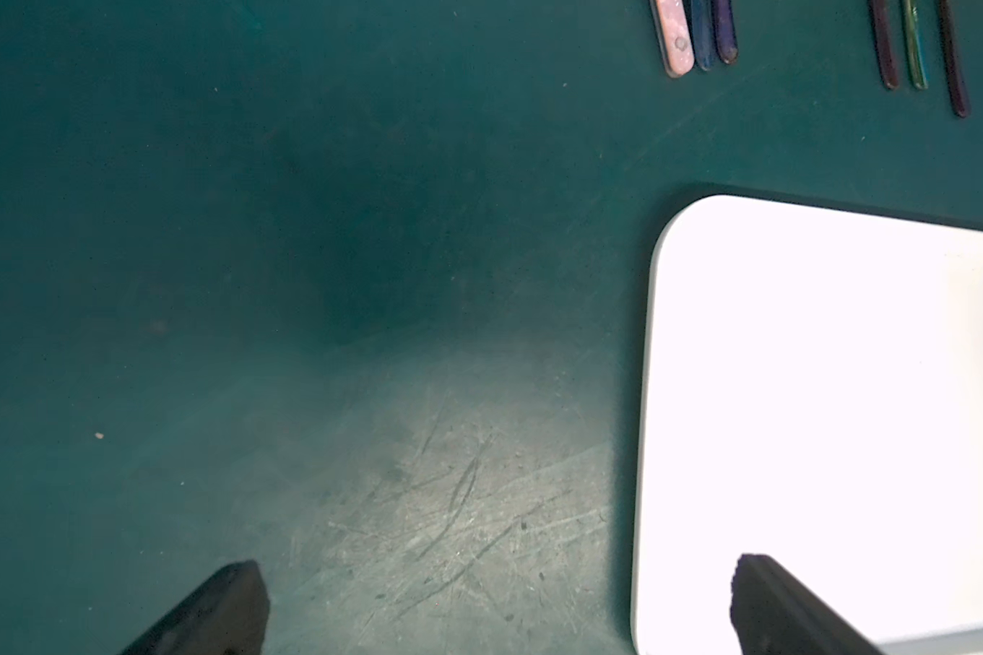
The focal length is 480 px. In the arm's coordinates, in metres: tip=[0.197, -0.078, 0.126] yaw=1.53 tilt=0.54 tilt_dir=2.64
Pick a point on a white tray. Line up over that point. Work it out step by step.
White tray: at (872, 418)
Where the gripper would land: (430, 411)
Gap right in the picture ≈ 0.240 m
Gap up in the picture ≈ -0.017 m
Picture right, in the arm's axes = (cos(yaw), sin(yaw)) = (cos(1.53), sin(1.53)) = (0.041, 0.999)
Picture up, in the arm's axes = (-sin(yaw), cos(yaw)) = (-0.999, 0.041)
Move = gap right × picture right + gap up × picture up = 0.240 × (0.041, 0.999) + (-0.017) × (-0.999, 0.041) = (0.027, 0.239) m
New position = tip + move = (0.197, -0.078) + (0.027, 0.239) = (0.224, 0.161) m
Distance to move = √(0.027² + 0.239²) = 0.241 m
Lined up before moving (within 0.02 m)? 0.241 ≥ 0.02, so no
